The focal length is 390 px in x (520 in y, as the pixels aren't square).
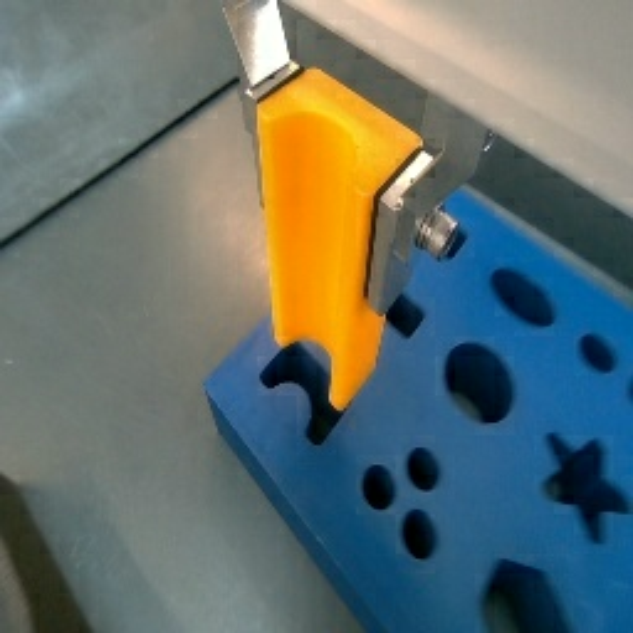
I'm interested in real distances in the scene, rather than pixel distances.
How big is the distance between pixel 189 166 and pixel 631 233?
409 mm

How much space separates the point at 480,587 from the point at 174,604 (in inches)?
6.71

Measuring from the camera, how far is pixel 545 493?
0.210 meters

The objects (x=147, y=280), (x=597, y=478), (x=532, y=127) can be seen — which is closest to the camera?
(x=532, y=127)

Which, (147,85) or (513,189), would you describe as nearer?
(513,189)

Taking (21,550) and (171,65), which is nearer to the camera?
(21,550)

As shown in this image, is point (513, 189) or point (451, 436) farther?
point (513, 189)

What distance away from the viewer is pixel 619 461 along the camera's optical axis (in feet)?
0.706

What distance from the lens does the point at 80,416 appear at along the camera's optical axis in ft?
0.914

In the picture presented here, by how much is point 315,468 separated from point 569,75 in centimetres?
18.2

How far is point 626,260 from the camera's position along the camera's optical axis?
0.326 metres

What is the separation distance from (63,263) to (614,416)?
0.428 meters

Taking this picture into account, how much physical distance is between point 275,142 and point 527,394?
198mm

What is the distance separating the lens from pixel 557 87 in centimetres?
6.3

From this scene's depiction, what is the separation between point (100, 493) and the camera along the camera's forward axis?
25.4cm

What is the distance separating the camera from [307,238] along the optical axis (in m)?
0.150

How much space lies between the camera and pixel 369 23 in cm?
8.7

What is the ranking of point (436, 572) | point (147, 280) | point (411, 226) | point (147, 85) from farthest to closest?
point (147, 85) → point (147, 280) → point (436, 572) → point (411, 226)

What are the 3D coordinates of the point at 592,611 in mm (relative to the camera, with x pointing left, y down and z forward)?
(-134, 106, 182)

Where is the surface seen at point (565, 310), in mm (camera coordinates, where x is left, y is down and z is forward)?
(-175, -3, 262)

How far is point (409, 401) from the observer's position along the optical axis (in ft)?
0.758

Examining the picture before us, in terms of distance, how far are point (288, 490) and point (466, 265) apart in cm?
17.5

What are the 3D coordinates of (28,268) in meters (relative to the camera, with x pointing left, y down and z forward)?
(0.252, -0.032, 0.343)
